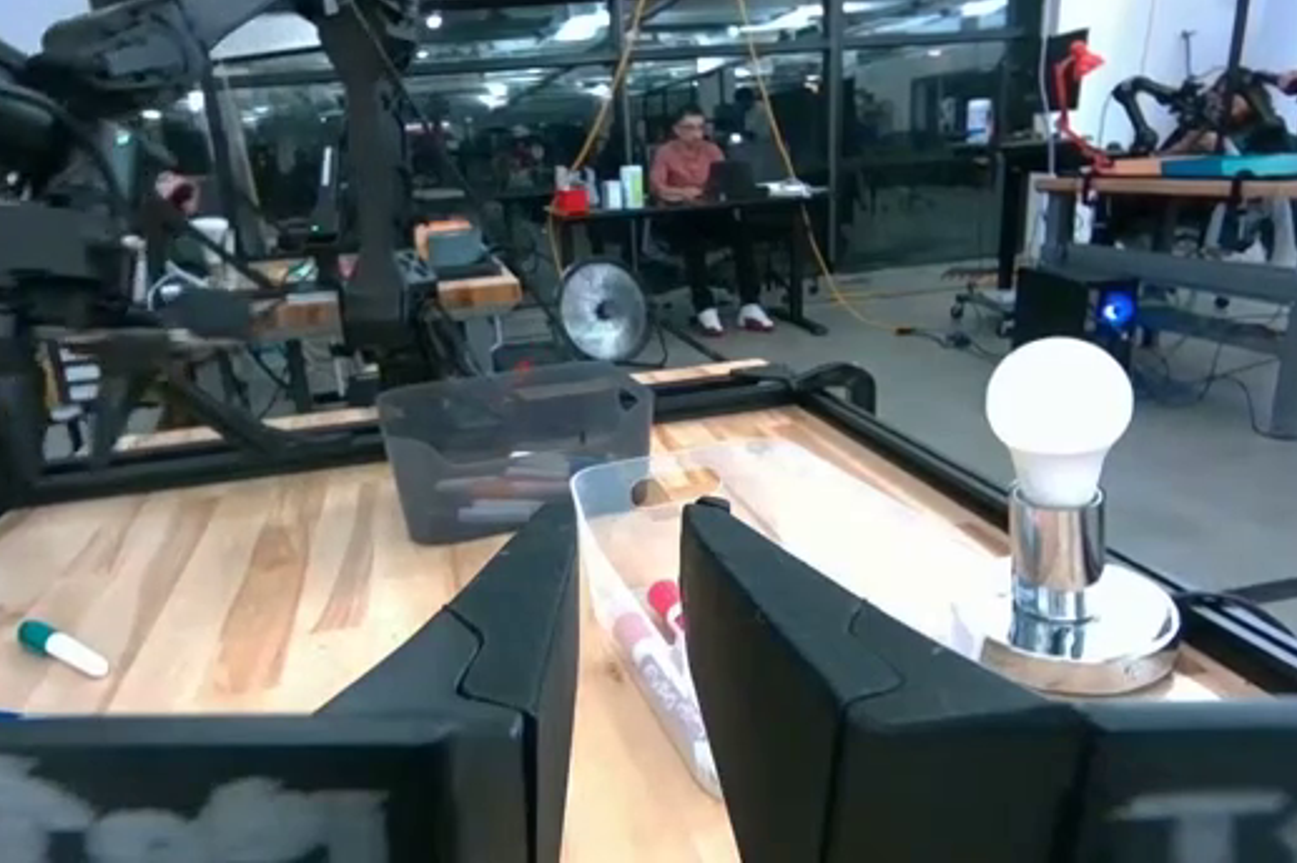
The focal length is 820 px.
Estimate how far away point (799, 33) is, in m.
4.068
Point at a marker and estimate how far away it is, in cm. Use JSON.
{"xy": [43, 638], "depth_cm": 47.0}
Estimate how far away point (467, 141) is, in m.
3.920
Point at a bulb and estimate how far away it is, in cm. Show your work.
Location: (1057, 387)
Edge pixels: (1018, 486), (1088, 342)
Size in pixels = √((1088 − 1018)² + (486 − 342)²) = 160 px
True size ≈ 7.2 cm
Distance from the camera = focal length × true size ÷ size in pixels = 820 × 7.2 ÷ 160 = 36.9 cm
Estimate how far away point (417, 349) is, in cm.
69.9
